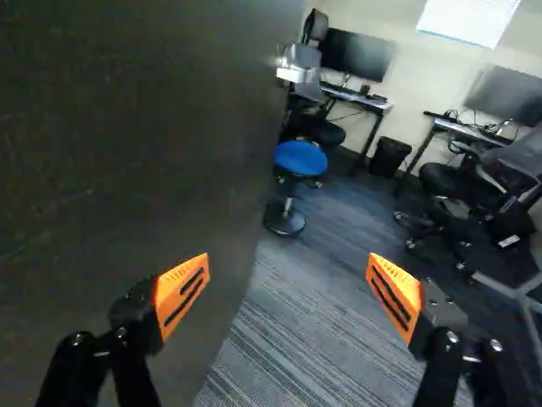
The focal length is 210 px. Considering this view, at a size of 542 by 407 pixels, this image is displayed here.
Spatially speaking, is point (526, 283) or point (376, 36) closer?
point (526, 283)

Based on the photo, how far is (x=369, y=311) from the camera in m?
1.10

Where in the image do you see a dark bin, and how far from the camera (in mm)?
(390, 155), 2369 mm

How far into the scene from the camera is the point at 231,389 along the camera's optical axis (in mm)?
772

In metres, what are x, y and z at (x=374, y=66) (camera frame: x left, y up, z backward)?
(-1.076, 1.428, -2.188)

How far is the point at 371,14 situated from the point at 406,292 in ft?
9.83

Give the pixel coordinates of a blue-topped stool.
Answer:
(301, 157)

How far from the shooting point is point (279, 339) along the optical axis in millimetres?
933

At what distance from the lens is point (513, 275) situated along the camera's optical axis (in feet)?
4.88

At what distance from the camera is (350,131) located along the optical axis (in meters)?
2.73

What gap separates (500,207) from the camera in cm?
120.1

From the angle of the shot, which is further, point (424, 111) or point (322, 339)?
point (424, 111)

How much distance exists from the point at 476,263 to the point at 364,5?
2.65 m

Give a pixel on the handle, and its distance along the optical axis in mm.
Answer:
(295, 73), 428 mm

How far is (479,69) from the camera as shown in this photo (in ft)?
5.99

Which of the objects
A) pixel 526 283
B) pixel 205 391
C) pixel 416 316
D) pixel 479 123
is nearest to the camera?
pixel 416 316

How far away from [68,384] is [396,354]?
126.9 cm

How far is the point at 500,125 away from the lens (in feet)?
6.04

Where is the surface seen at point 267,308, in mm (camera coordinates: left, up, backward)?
(17, -521, -1039)

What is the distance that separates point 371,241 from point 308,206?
56.4 centimetres
